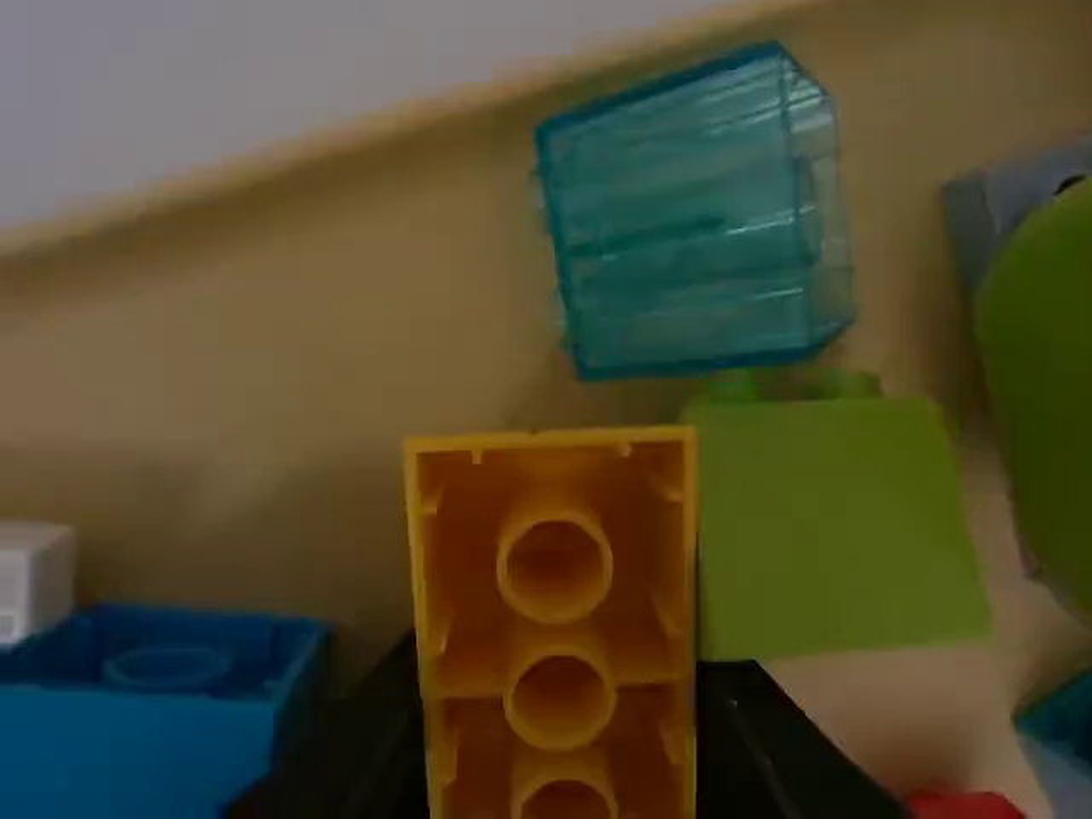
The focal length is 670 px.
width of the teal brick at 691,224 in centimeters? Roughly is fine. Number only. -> 4
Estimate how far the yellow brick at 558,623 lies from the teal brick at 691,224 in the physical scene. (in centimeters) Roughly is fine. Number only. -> 5
